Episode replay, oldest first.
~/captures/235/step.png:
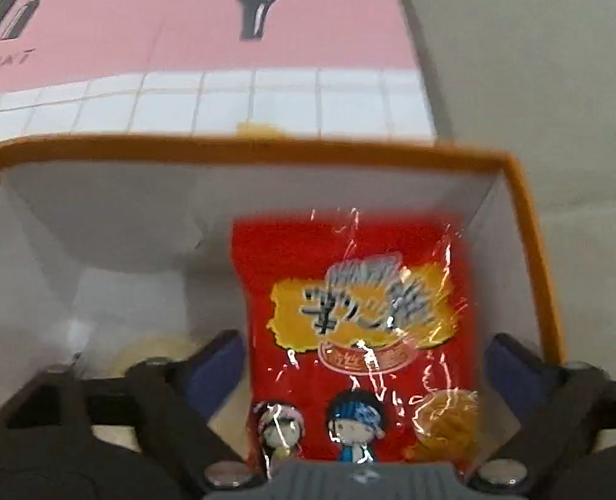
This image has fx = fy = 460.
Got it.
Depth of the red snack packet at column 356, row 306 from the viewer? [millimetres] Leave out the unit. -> 156
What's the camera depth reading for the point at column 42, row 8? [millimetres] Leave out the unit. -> 390
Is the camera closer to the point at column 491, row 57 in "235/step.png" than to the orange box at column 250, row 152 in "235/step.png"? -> no
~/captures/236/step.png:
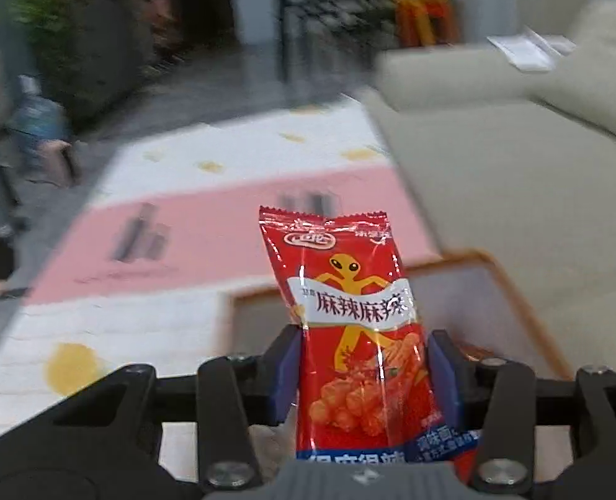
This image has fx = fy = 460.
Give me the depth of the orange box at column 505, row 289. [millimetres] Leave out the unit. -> 321
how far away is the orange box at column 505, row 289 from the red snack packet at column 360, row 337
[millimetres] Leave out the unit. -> 226
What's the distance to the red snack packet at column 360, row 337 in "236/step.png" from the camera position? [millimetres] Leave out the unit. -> 136
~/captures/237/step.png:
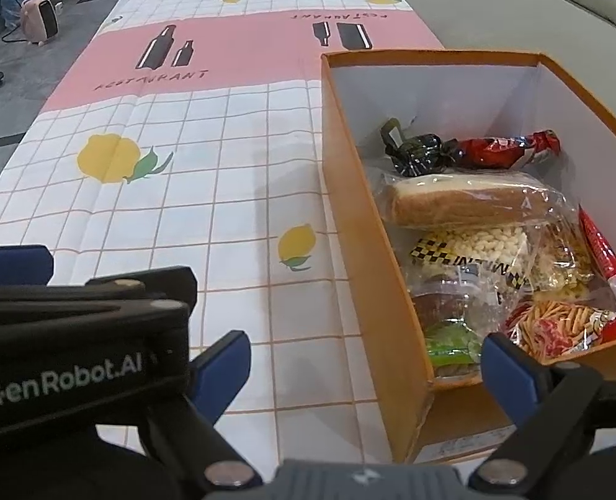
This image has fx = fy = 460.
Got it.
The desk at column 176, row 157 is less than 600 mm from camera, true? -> yes
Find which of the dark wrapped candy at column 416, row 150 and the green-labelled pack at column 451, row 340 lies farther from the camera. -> dark wrapped candy
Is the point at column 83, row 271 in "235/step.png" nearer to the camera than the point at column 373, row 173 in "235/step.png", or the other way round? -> point at column 373, row 173 in "235/step.png"
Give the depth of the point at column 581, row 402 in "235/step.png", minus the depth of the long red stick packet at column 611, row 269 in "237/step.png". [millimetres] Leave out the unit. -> -200
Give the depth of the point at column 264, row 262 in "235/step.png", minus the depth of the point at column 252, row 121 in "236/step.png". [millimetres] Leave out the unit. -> -963
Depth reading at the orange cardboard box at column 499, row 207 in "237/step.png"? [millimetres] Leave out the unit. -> 298
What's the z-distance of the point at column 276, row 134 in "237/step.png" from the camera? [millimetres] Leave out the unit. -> 470
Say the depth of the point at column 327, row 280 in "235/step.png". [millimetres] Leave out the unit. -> 161
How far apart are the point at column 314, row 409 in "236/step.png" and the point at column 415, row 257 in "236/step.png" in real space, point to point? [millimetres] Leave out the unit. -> 454
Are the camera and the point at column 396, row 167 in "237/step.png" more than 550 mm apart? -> no
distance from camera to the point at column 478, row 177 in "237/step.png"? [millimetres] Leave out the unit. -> 306
